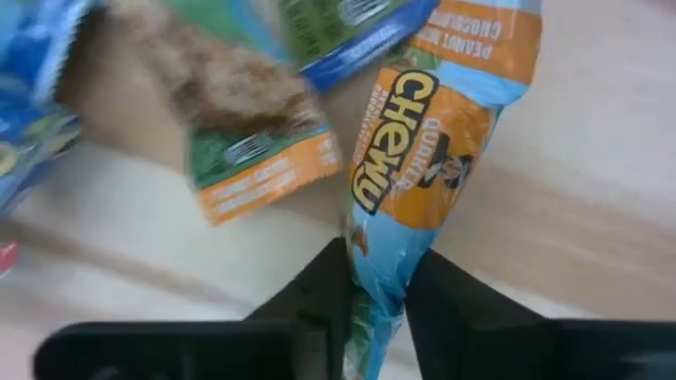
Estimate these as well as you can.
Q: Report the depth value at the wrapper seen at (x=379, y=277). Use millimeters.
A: 85 millimeters.
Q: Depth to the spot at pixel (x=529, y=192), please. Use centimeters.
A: 10.7 centimeters.
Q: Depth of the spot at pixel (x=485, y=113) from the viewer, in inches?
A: 3.0 inches.
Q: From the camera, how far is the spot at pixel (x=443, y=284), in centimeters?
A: 7.2 centimeters.
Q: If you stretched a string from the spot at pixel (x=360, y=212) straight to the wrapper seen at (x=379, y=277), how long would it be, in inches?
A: 0.7 inches.
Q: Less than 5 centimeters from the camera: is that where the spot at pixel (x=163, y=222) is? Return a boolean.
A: False
